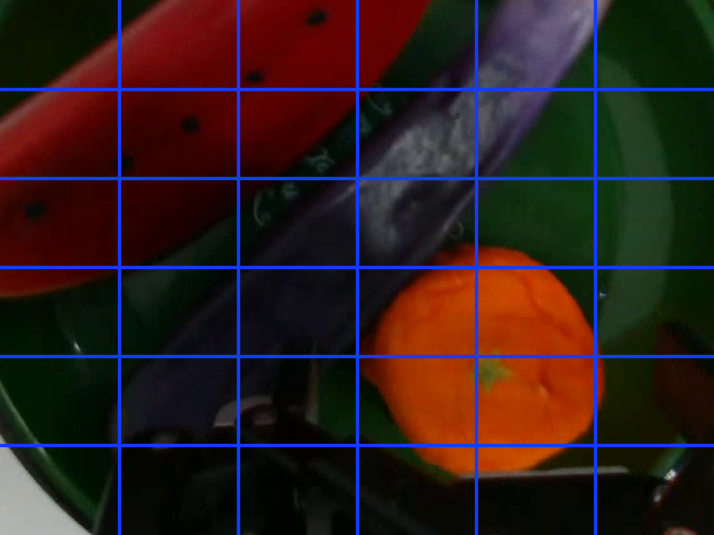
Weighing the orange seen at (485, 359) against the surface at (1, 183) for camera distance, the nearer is the surface at (1, 183).
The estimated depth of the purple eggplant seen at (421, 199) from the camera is 20.0 centimetres.
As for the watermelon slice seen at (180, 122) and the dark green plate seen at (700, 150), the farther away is the dark green plate.
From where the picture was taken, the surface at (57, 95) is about 16.1 centimetres away.
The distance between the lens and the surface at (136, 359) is 23.4 centimetres.
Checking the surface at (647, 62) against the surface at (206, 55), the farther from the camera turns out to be the surface at (647, 62).
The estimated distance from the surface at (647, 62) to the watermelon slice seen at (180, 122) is 13.3 centimetres.
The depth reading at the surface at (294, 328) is 19.9 centimetres.
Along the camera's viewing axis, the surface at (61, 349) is 22.2 centimetres out.
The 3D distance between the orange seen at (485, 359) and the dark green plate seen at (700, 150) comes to 9.0 centimetres.
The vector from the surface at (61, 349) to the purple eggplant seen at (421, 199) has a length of 11.2 centimetres.
